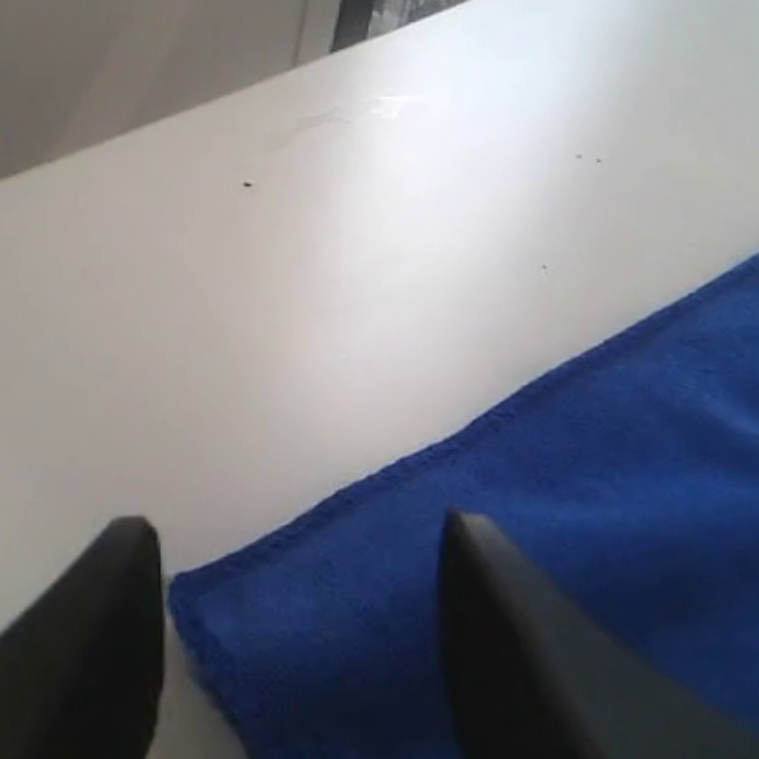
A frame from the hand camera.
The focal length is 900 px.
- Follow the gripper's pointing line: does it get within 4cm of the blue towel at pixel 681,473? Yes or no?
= No
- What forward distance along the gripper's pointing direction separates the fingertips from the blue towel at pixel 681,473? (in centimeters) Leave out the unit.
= 10.1
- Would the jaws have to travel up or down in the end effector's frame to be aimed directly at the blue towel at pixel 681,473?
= down
